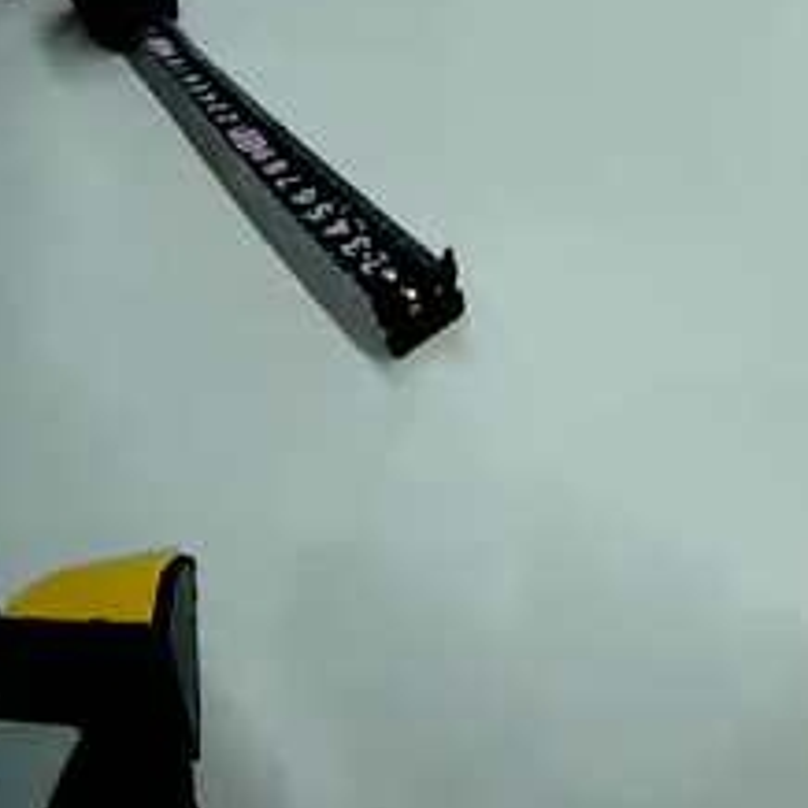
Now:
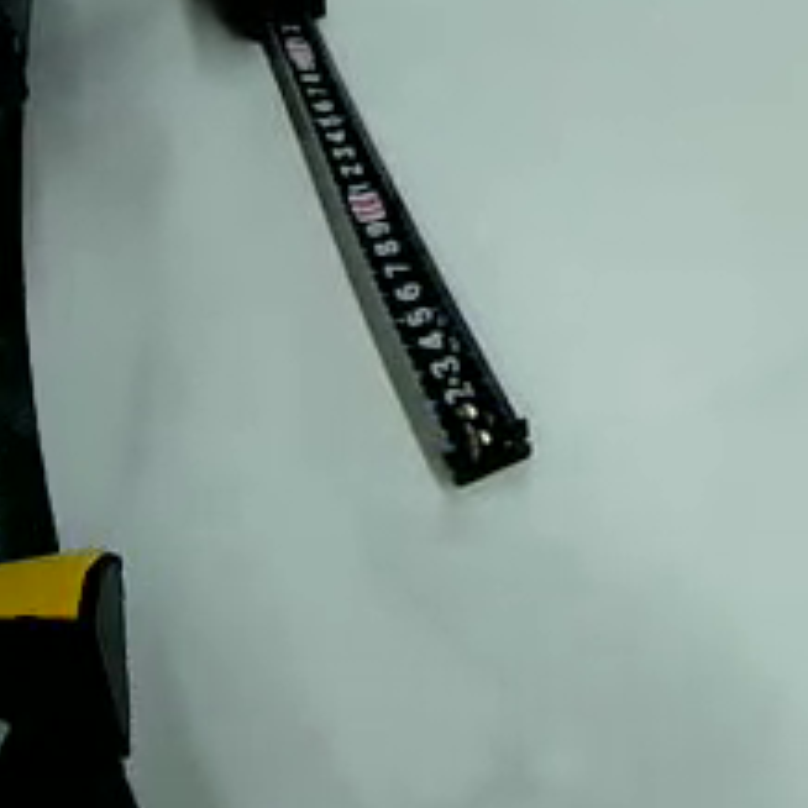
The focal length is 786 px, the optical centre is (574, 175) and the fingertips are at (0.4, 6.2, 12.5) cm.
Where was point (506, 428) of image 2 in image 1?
[431, 276]
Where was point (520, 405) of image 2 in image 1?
[440, 251]
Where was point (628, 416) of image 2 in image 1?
[544, 303]
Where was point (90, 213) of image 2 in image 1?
out of view
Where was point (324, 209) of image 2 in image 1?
[205, 159]
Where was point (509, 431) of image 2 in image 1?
[436, 278]
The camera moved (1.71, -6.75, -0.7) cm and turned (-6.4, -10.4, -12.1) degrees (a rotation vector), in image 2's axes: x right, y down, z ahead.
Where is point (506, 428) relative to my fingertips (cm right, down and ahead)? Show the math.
Same point in image 1: (431, 276)
Lens distortion: small
Without the rotation = (431, 276) rotated by (6.4, 10.4, 12.1) degrees = (566, 171)
Disparity in y = 171 - 428 = -257 px
Pixels from centre = 171 - 175 = -4 px
Depth = (focal length * move down - pixels from centre * move ahead) / disparity = (786 * (-6.75) - (-4) * (-0.7)) / (-257) = (-5305.5 - 2.8) / (-257) = -5308.3 / (-257) = 20.7 cm
Right of the camera ~ -1.9 cm
Down from the camera ~ 6.9 cm
From the fingertips = (right, down, depth) - fingertips = (-1.9, 6.9, 20.7) - (0.4, 6.2, 12.5) = (-2.3, 0.7, 8.2) cm
Between the fingers? no
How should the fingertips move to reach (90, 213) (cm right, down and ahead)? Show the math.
Same point in image 1: out of view, so can't triangulate
Depth ~ 26.8 cm
Right of the camera ~ -19.1 cm
Down from the camera ~ 1.5 cm
From the fingertips = (right, down, depth) - fingertips = (-19.1, 1.5, 26.8) - (0.4, 6.2, 12.5) = (-19.5, -4.7, 14.3) cm
Between the fingers? no
